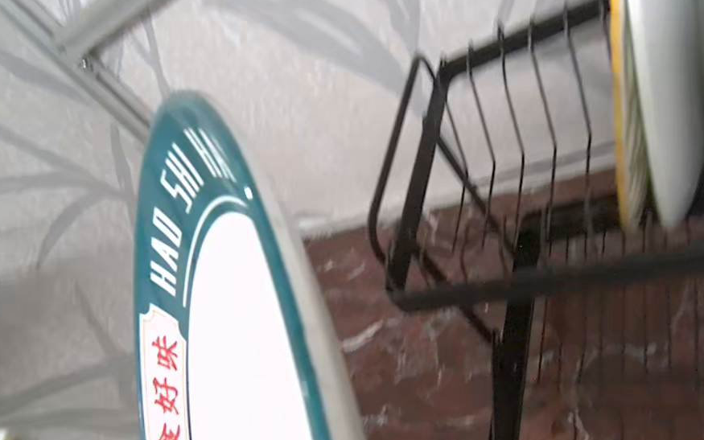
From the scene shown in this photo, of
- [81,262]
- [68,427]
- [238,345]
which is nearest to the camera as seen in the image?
[238,345]

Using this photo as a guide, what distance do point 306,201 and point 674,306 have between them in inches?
22.30

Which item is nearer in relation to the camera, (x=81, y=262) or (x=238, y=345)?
(x=238, y=345)

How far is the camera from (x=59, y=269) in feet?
2.375

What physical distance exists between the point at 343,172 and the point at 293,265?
0.734 metres

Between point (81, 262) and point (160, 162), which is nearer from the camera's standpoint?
point (160, 162)

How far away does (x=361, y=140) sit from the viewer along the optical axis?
752 millimetres

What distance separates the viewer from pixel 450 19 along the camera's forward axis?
589mm

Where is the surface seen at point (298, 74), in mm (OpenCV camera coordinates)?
(-63, -161, 702)

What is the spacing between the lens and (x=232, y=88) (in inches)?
29.73

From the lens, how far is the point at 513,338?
475mm

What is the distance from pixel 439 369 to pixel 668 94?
0.434 m

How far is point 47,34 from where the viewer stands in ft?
2.464

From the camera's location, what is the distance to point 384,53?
0.643m

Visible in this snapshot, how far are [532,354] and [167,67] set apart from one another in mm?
575

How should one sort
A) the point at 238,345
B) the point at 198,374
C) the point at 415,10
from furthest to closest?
the point at 415,10 → the point at 198,374 → the point at 238,345

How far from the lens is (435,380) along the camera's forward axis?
565mm

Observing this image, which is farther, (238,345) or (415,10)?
(415,10)

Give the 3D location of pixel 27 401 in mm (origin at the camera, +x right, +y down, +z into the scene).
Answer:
(-394, 210, 663)

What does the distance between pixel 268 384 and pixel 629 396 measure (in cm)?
38.7

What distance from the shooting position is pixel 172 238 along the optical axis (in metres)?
0.193

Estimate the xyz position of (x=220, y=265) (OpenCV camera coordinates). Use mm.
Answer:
(-41, 14, 174)

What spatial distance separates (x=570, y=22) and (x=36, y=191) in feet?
2.140
